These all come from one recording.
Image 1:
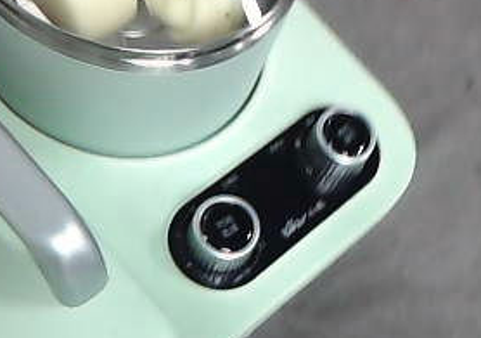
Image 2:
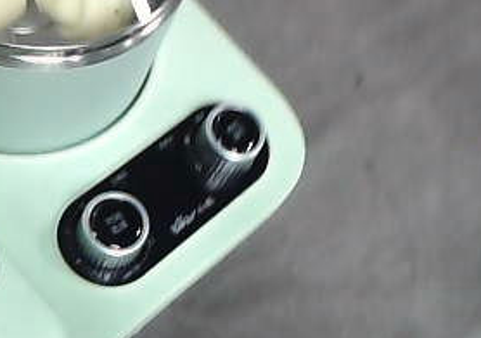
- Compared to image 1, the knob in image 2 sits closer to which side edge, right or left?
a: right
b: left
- b
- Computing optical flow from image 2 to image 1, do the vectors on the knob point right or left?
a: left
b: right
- b
